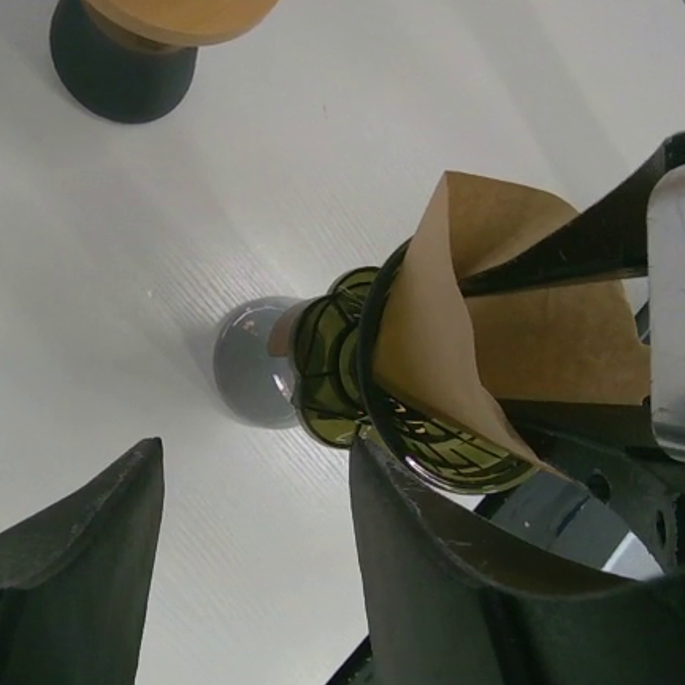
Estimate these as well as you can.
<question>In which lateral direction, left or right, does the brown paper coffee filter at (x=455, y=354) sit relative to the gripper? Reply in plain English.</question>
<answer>The brown paper coffee filter at (x=455, y=354) lies to the gripper's right.</answer>
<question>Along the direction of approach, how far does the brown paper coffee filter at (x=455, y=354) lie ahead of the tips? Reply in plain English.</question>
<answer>In the gripper's forward direction, the gap from the tips to the brown paper coffee filter at (x=455, y=354) measures 4.1cm.</answer>
